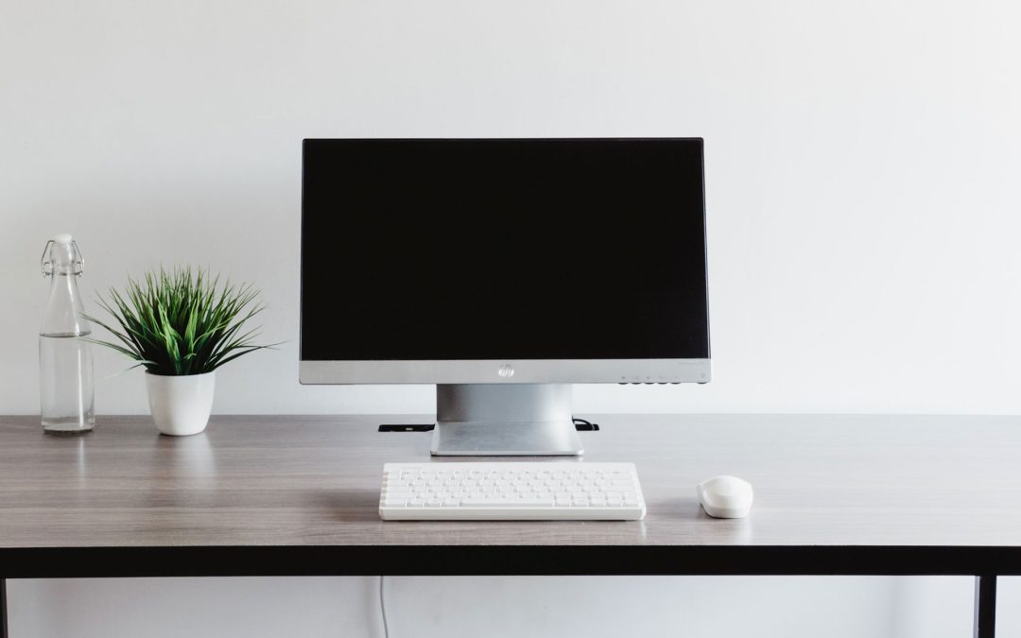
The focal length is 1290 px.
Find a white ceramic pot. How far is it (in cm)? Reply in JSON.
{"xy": [181, 403], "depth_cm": 167.5}
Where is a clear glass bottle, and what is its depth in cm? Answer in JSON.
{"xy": [65, 345], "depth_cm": 170.5}
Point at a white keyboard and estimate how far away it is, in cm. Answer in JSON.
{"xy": [510, 492], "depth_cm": 140.0}
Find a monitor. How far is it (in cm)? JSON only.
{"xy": [505, 276], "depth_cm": 161.9}
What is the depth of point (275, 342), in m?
1.842
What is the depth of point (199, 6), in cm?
179.6
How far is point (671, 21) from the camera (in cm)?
181.1
